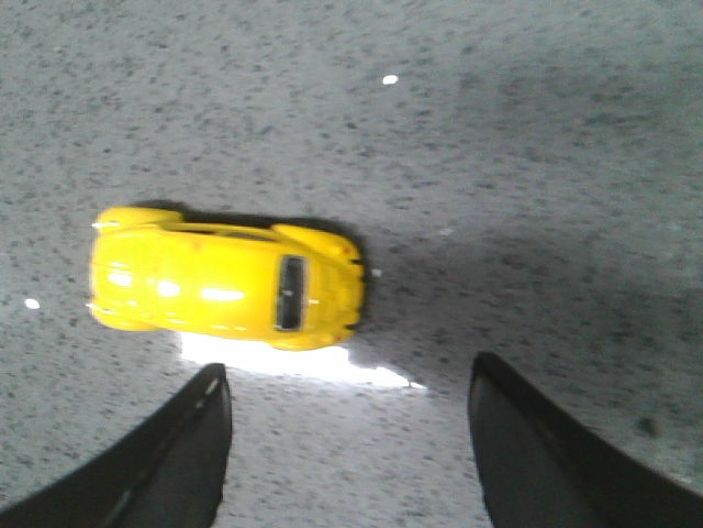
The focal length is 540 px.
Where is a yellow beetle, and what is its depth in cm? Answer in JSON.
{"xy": [281, 285], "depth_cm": 18.4}
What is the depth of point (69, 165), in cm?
23.1
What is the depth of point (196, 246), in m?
0.19
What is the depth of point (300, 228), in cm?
20.0
